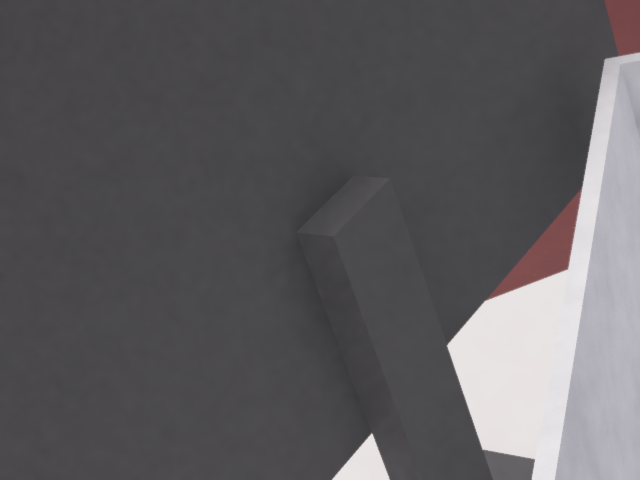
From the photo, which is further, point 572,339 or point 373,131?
point 373,131

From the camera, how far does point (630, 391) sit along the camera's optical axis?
0.989 metres

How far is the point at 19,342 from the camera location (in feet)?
2.607

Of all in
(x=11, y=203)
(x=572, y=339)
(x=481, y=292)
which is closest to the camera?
(x=11, y=203)

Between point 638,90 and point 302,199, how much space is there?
28.7cm

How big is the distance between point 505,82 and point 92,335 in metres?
0.359

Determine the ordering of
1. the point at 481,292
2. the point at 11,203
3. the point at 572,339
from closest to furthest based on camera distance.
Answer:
the point at 11,203, the point at 572,339, the point at 481,292

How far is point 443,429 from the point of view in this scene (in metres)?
1.010

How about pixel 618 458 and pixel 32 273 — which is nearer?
pixel 32 273

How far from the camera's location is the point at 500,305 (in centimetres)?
133.4

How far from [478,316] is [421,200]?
0.325 metres

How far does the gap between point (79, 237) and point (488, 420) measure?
0.477m

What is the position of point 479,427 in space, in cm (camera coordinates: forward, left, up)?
(121.6, -10.9, -12.8)

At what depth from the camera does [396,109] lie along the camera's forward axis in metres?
0.996

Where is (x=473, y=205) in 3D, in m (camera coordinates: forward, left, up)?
(1.062, -0.091, 0.021)

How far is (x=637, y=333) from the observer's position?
1034mm

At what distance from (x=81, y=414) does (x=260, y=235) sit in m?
0.145

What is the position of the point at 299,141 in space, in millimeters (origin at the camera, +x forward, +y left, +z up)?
(933, 11, 51)

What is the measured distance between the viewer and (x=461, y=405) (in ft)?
3.354

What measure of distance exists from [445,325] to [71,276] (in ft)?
0.990

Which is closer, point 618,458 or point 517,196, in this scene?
point 618,458

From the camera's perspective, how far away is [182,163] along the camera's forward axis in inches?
34.11

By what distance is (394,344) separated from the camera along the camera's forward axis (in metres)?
0.968
